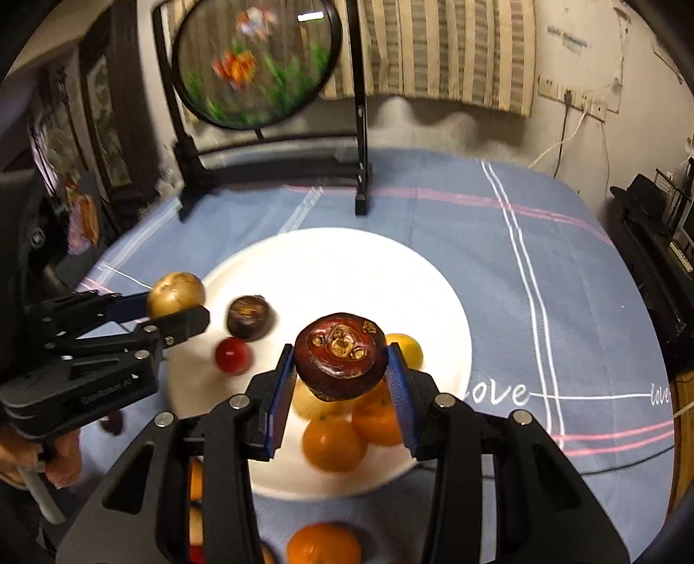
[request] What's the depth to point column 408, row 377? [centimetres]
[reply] 9.1 cm.
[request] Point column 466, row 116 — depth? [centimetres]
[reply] 74.9 cm.
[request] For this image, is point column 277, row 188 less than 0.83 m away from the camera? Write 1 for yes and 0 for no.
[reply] 1
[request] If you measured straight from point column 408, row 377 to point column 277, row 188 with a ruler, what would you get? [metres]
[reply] 0.432 m.
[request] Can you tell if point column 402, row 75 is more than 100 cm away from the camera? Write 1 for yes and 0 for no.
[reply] 0
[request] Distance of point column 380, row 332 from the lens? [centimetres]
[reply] 11.7 cm.
